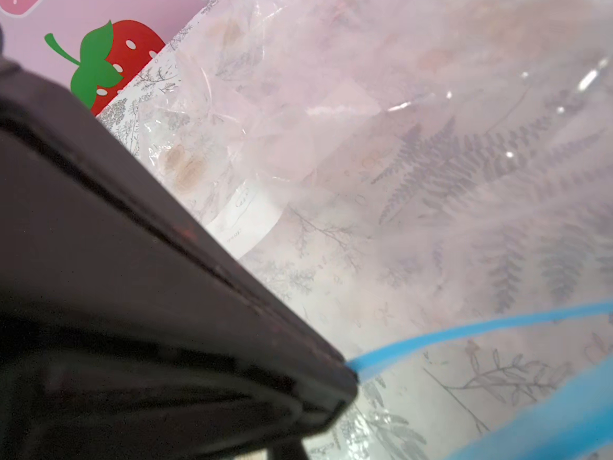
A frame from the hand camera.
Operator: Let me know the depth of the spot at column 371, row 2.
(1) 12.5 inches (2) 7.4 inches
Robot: 1
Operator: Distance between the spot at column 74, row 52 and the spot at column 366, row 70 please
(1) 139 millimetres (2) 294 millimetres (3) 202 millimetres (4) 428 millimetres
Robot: 4
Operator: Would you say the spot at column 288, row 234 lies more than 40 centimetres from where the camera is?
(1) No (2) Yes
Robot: 1
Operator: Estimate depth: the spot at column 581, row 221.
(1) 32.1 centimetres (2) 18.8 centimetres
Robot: 2
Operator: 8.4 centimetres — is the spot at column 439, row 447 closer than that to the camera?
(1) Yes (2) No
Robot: 2
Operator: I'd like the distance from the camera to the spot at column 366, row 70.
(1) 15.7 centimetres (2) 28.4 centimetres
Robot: 2
